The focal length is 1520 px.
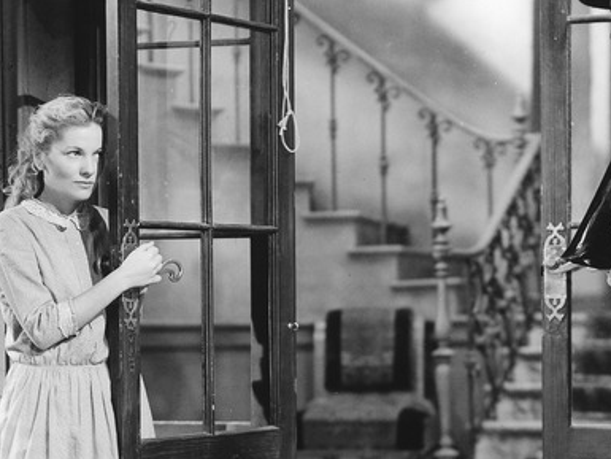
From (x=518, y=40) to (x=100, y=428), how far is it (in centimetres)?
628

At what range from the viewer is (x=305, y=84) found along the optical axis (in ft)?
30.5

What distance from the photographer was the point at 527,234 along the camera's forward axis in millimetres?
7983

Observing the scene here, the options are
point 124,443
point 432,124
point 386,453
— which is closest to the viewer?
point 124,443

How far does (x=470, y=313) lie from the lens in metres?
7.64

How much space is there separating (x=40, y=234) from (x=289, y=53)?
120 cm

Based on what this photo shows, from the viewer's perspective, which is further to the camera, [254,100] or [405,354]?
[405,354]

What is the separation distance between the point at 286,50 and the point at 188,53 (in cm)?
374

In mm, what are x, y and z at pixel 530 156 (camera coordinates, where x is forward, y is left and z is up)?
(8012, -1195, 388)

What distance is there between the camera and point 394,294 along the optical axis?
27.4 ft

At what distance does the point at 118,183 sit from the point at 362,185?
18.1ft

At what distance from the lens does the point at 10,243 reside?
334 cm

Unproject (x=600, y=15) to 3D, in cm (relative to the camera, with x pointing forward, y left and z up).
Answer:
(428, -84, 61)

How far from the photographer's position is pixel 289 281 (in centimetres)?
428

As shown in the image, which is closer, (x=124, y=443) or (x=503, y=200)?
(x=124, y=443)

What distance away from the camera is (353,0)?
9516mm

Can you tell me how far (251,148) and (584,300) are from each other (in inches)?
178

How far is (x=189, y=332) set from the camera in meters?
7.57

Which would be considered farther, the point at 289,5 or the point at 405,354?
the point at 405,354

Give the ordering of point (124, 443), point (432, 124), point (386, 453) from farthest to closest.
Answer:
1. point (432, 124)
2. point (386, 453)
3. point (124, 443)

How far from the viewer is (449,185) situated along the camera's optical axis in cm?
924

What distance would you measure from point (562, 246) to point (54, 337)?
1.57m

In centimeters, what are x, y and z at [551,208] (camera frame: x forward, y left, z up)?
(426, -69, 6)
